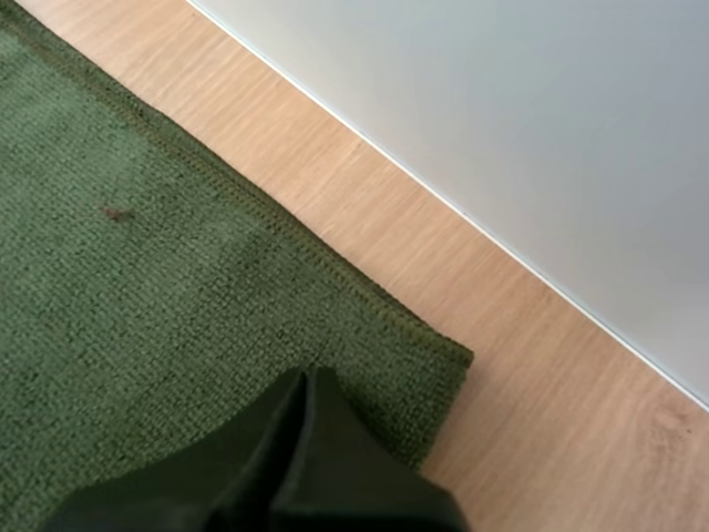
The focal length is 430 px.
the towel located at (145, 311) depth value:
5 inches
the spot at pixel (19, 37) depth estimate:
7 inches
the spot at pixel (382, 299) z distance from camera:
5 inches
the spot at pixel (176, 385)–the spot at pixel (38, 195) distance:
3 inches
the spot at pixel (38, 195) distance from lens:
6 inches
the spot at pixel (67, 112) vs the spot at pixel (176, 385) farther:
the spot at pixel (67, 112)
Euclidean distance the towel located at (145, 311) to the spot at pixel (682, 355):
6 inches
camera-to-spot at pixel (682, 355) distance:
5 inches
